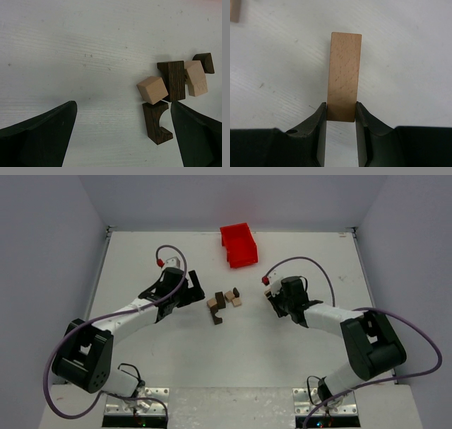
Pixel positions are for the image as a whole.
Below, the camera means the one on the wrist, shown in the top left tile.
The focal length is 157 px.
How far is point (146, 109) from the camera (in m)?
0.239
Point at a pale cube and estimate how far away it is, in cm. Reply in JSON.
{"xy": [152, 90], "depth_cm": 22.2}
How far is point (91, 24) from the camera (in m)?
0.209
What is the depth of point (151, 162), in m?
0.271
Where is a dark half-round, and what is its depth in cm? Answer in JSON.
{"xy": [204, 62], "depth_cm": 25.4}
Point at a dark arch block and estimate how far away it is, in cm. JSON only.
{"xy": [157, 121], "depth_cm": 23.1}
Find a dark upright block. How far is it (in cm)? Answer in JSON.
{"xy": [176, 80], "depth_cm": 23.4}
